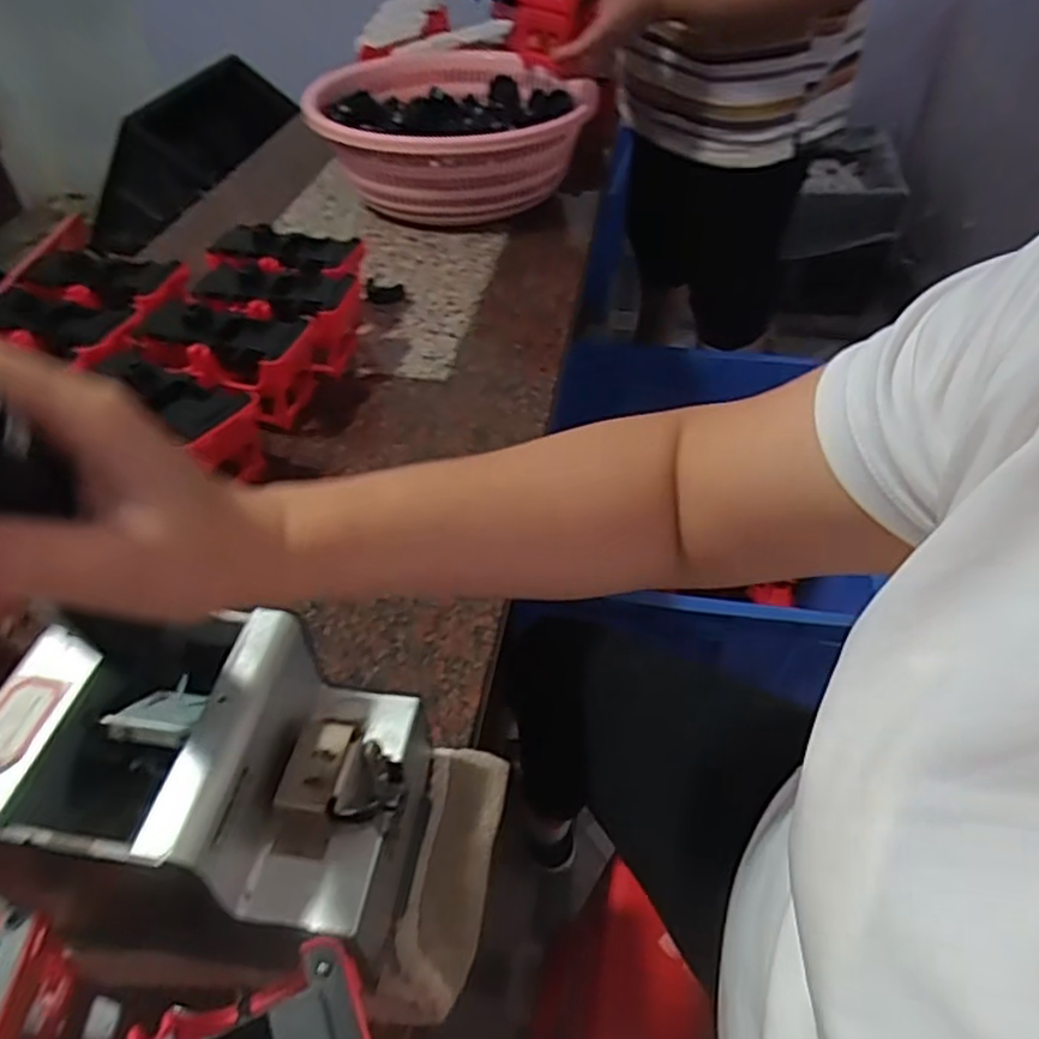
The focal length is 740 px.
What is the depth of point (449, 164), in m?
0.978
